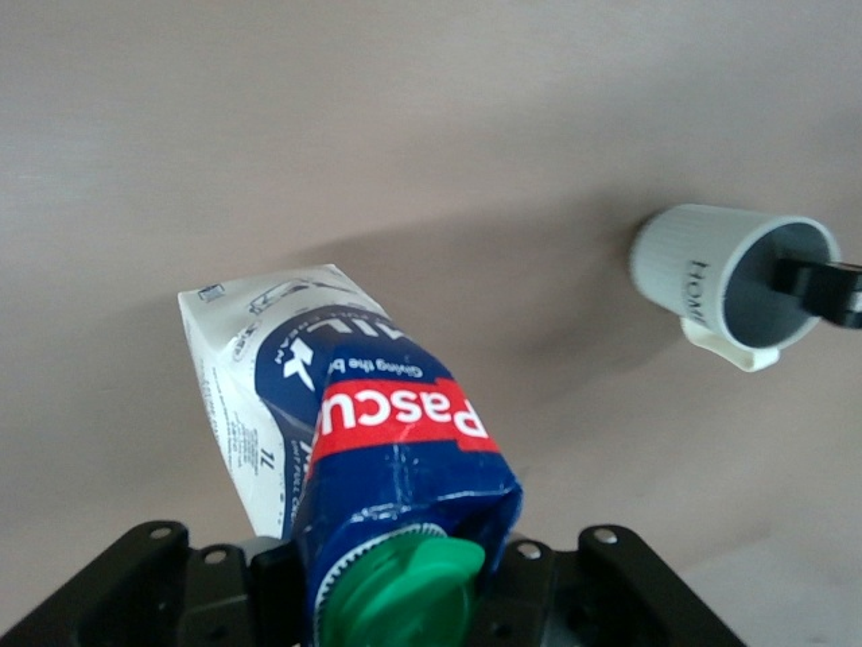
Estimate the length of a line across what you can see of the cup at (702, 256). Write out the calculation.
Real span: about 10.8 cm
Opposite edges: (645, 228), (799, 305)
Span in the image = sqrt((799 - 645)^2 + (305 - 228)^2) = 172 px
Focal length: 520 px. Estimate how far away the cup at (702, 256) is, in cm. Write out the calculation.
Depth = focal length * real span / span in the image = 520 * 10.8 / 172 = 32.7 cm
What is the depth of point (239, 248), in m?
0.32
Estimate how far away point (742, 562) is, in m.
0.53
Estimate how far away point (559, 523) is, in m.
0.46
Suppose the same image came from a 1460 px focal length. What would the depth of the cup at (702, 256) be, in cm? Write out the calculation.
Depth = focal length * real span / span in the image = 1460 * 10.8 / 172 = 91.7 cm
